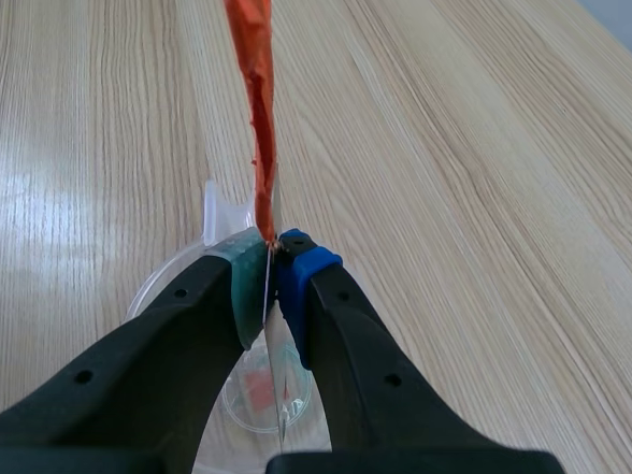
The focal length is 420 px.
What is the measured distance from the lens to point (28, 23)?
387mm

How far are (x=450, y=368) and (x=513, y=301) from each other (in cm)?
6.3

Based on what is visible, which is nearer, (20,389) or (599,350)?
(20,389)

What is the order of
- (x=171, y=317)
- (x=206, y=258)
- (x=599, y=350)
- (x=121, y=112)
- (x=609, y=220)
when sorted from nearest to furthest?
(x=171, y=317) < (x=206, y=258) < (x=599, y=350) < (x=609, y=220) < (x=121, y=112)

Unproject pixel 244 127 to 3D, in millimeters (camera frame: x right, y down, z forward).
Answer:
(-57, -87, 333)

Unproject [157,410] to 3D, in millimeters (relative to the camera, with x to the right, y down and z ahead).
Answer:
(-28, 30, 73)

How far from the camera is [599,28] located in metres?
0.420

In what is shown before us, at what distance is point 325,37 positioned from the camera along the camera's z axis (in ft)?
1.297

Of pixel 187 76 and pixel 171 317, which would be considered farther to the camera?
pixel 187 76

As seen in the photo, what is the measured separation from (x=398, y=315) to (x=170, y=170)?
0.629 feet

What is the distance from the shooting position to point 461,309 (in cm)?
26.1

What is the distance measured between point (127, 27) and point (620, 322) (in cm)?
46.5

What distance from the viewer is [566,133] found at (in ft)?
1.123

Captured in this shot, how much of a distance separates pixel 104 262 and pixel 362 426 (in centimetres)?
25.2

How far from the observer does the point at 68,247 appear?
0.273m

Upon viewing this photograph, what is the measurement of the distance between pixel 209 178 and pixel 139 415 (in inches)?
9.97

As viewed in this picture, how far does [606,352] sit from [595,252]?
0.071 metres

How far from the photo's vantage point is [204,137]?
12.84 inches

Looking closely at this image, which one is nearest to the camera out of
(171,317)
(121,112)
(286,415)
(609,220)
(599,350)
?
(171,317)

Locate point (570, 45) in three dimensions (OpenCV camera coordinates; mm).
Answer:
(247, -186, 403)

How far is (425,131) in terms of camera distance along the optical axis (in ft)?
1.108

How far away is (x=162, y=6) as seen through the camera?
408 millimetres

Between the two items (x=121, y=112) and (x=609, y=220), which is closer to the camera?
(x=609, y=220)
